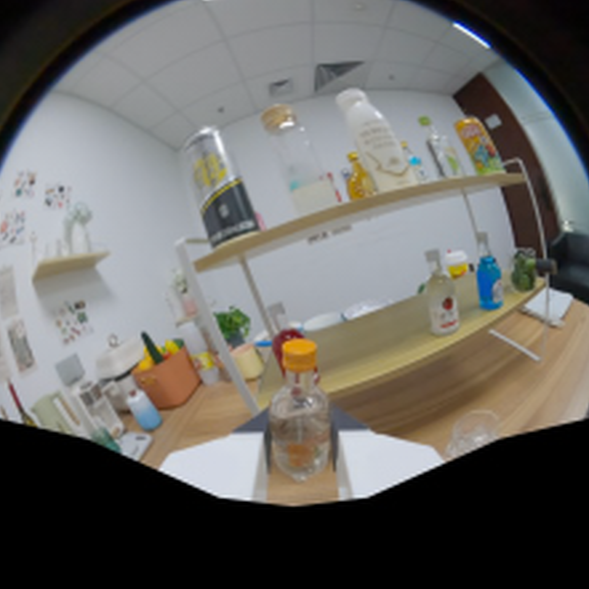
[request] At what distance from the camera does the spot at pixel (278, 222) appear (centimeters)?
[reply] 198.4 cm
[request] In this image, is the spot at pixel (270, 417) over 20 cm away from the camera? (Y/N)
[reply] N
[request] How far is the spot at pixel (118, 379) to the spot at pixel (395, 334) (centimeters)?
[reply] 80.9 cm
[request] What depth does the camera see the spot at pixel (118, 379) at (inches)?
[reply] 22.4 in
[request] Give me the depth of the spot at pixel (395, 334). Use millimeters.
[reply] 288 mm
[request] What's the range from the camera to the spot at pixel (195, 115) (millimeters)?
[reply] 1454 mm
